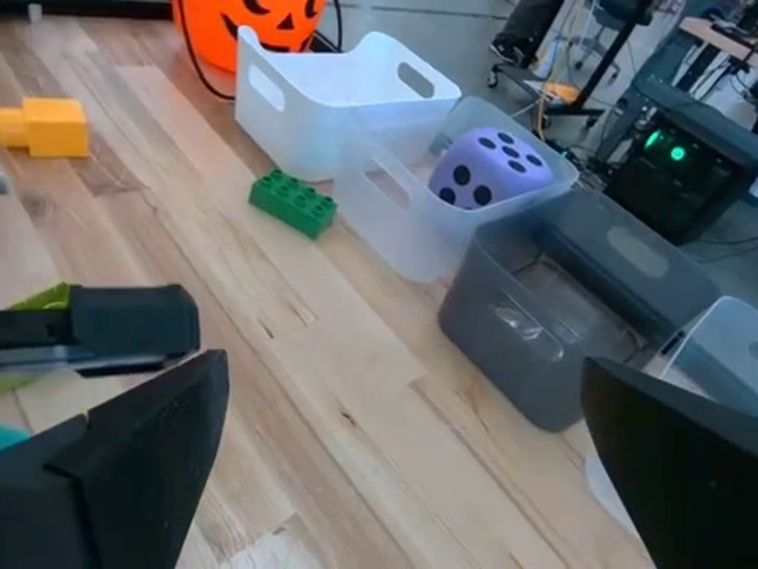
Pick the item nearer the photo's left edge: the purple die at 490,168 or the green brick at 283,196?

the green brick

Seen from the reverse side of a transparent slide of this photo, which side of the purple die at 490,168 is the green brick at 283,196 on: right or left?

right

